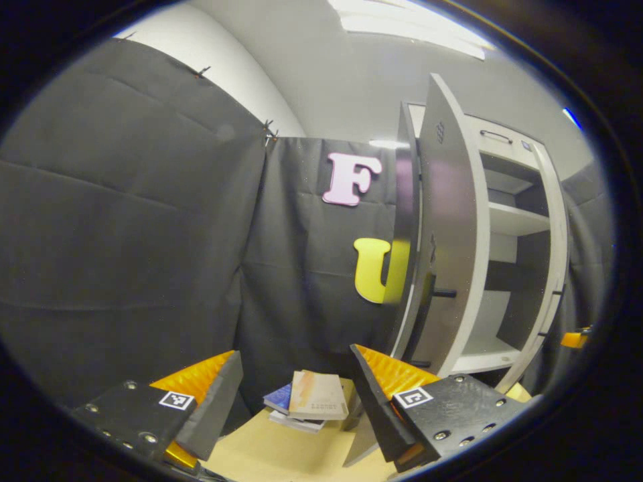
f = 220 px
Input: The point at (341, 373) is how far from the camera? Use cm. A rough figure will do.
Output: Roughly 83 cm.
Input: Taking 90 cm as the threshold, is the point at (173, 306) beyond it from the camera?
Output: No.
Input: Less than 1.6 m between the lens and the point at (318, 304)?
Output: Yes.
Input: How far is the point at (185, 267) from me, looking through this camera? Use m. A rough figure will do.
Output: Roughly 0.65 m.
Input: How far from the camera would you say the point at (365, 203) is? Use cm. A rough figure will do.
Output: Roughly 103 cm.
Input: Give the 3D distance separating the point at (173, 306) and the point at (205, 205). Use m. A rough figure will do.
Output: Roughly 0.46 m.
